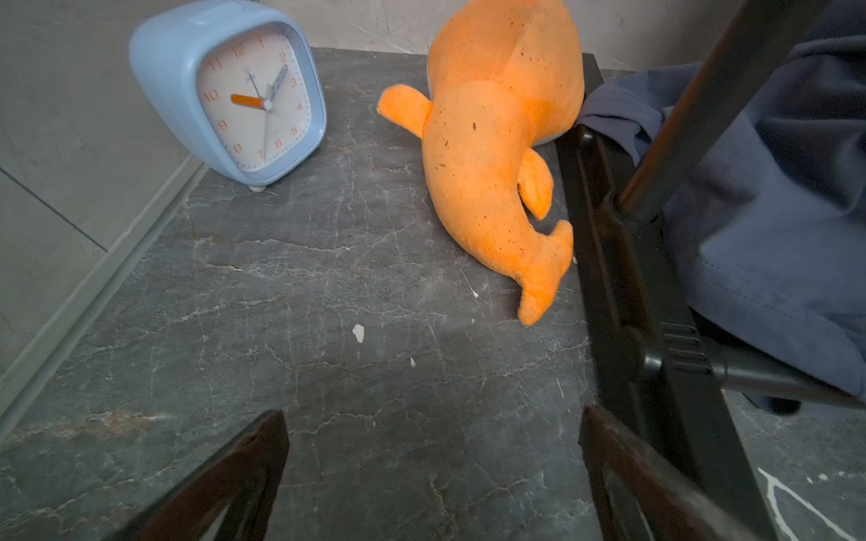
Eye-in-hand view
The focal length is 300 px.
Query: How far ahead of your fingertips is the orange toy whale, counting only the way the gripper faces in millimeters?
Result: The orange toy whale: 150 millimetres.
Query: left or right for the orange toy whale
Result: The answer is right.
Query: For pointing straight at the orange toy whale, is the needed shift up or down in the camera frame?
Result: Head up to aim at the orange toy whale.
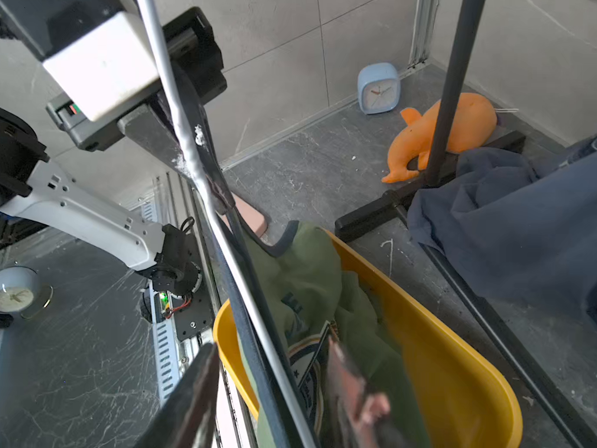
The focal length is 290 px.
Query: How far ahead of your fingertips is the yellow bin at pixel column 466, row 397, counting only the way the gripper faces in millimeters?
Result: The yellow bin: 165 millimetres.
Query: left or right for the yellow bin
Result: The answer is right.
Query: For pointing straight at the yellow bin, is the needed shift up or down in the camera frame?
Result: Head down to aim at the yellow bin.
